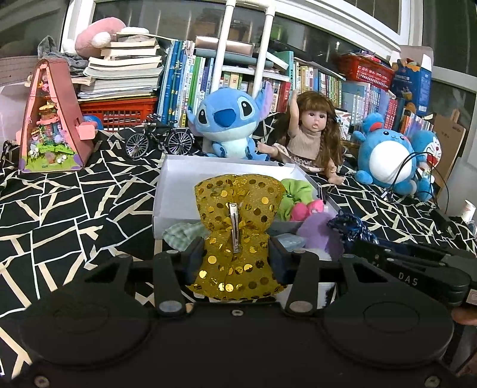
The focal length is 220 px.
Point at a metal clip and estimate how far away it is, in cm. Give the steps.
Position in the image: (234, 209)
Edges: (233, 203), (237, 252)
Span in the image = √((237 - 233)² + (252 - 203)²) = 49 px
Actual span ≈ 3.4 cm
Depth = focal length × actual span / span in the image = 220 × 3.4 / 49 = 15.3 cm
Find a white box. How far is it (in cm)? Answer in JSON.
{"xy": [174, 201], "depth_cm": 35.8}
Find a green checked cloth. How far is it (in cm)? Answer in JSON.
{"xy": [178, 236], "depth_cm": 22.3}
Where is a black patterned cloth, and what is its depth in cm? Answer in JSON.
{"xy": [63, 224], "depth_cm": 25.0}
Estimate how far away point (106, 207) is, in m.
0.307
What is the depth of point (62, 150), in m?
0.368
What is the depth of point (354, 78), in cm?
66.8
